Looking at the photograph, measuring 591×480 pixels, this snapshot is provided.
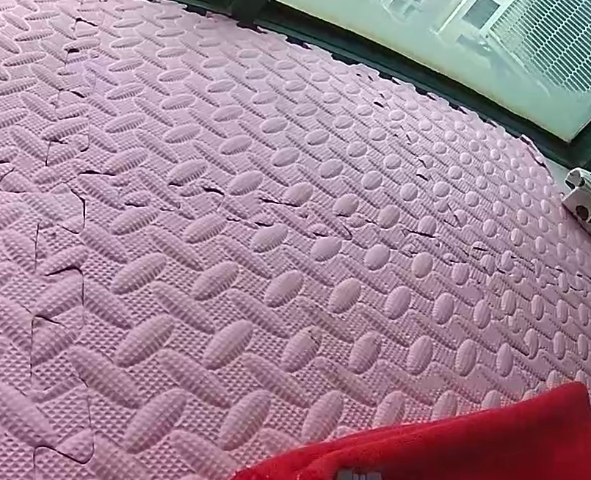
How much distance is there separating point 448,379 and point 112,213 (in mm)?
197

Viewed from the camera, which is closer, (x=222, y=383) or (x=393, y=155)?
(x=222, y=383)

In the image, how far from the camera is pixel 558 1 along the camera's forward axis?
2.032 ft

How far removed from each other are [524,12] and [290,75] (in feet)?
1.222

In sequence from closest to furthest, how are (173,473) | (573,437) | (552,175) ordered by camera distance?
1. (173,473)
2. (573,437)
3. (552,175)

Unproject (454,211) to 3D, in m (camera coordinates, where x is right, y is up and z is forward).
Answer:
(0.129, 0.026, 0.436)

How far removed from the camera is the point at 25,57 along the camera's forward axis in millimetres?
317

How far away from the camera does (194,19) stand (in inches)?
18.47

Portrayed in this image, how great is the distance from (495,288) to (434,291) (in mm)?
72

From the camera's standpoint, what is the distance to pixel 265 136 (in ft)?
1.225

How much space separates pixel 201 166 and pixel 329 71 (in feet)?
0.821

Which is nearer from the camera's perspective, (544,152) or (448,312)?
(448,312)

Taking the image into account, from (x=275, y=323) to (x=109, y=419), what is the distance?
0.095 metres

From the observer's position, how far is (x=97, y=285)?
0.730 ft

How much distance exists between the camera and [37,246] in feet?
0.734

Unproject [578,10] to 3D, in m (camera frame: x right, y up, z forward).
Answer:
(0.368, 0.336, 0.633)

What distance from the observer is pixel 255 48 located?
478 mm

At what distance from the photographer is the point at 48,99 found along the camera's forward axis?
0.981 ft

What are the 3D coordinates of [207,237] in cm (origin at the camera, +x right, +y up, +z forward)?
(-4.5, 0.2, 27.7)

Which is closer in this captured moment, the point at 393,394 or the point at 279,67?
the point at 393,394

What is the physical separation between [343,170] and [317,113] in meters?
0.075

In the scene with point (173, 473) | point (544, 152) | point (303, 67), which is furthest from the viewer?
point (544, 152)

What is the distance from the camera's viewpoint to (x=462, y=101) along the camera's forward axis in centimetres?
69.3
